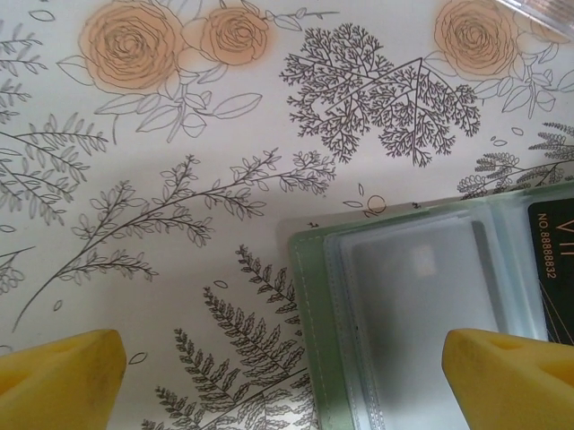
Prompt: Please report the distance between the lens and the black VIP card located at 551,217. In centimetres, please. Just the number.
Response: 13.6

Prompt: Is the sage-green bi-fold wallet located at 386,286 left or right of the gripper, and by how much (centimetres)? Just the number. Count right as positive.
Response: 3.2

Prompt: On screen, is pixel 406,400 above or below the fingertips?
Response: below

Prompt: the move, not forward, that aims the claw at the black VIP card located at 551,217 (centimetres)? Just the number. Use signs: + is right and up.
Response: (10.1, 1.2)

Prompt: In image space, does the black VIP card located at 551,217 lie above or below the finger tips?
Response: above

